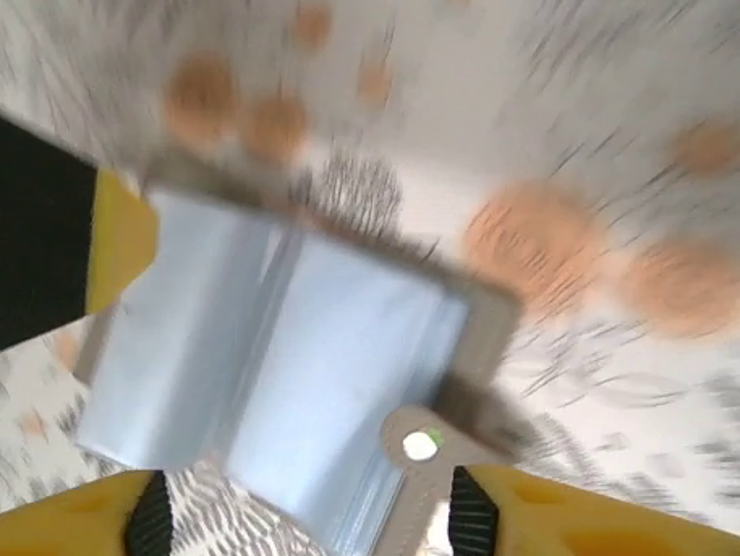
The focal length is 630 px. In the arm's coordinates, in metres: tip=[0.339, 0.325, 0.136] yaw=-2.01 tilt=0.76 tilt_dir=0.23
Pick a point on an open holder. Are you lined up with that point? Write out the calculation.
Open holder: pixel (285, 355)
Going straight down, the gripper lands at: (502, 413)
Gap right in the picture ≈ -0.072 m
Gap up in the picture ≈ 0.018 m
Picture right, in the arm's axes = (cos(yaw), sin(yaw)) = (cos(-2.01), sin(-2.01)) = (-0.425, -0.905)
Picture up, in the arm's axes = (-sin(yaw), cos(yaw)) = (0.905, -0.425)
Move = gap right × picture right + gap up × picture up = -0.072 × (-0.425, -0.905) + 0.018 × (0.905, -0.425) = (0.047, 0.058) m
Target = tip + move = (0.339, 0.325) + (0.047, 0.058) = (0.386, 0.383) m
Distance to move = √(0.047² + 0.058²) = 0.075 m
Lined up (within 0.02 m)? 0.075 ≥ 0.02, so no
